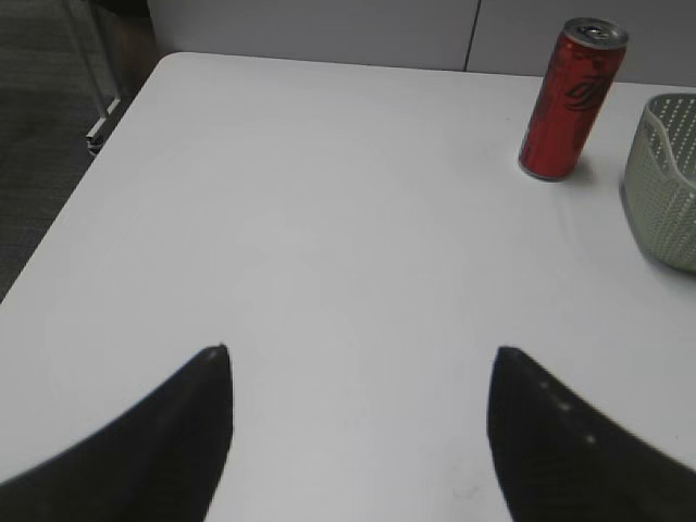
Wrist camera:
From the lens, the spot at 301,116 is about 0.612 m away.
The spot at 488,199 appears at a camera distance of 0.524 m.
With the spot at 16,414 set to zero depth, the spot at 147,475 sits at -0.283 m.
